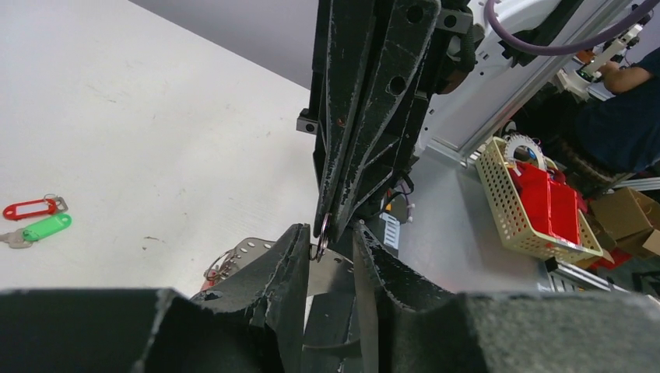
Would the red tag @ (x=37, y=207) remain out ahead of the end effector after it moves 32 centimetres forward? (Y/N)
N
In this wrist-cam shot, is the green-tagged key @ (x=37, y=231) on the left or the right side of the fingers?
left
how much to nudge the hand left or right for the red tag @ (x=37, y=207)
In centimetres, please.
left by 35.8 centimetres
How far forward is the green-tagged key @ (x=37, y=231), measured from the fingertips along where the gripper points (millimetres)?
approximately 127 millimetres
